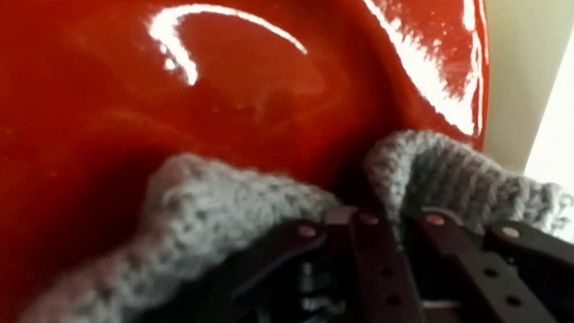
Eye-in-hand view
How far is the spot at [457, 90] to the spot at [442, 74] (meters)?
Around 0.011 m, point to point.
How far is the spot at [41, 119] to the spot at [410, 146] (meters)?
Around 0.113 m, point to point.
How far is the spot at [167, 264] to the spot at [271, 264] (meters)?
Around 0.024 m, point to point.
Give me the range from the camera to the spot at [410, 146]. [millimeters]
Roughly 153 mm.
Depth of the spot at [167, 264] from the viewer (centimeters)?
Estimated at 10.5 cm.
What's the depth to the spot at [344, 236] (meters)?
Somewhere near 0.126 m.
